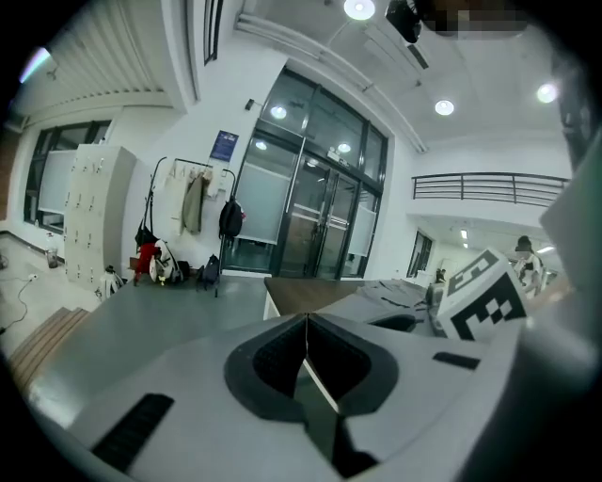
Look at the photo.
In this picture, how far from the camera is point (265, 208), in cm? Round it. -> Somewhere near 236 centimetres.
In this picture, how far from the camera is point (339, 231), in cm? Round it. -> Somewhere near 310 centimetres.
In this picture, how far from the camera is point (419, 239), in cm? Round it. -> Somewhere near 497 centimetres.
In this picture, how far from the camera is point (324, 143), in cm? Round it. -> Somewhere near 263 centimetres.
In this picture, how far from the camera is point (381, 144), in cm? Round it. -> Somewhere near 345 centimetres.
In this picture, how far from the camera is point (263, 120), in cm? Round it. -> Somewhere near 195 centimetres.
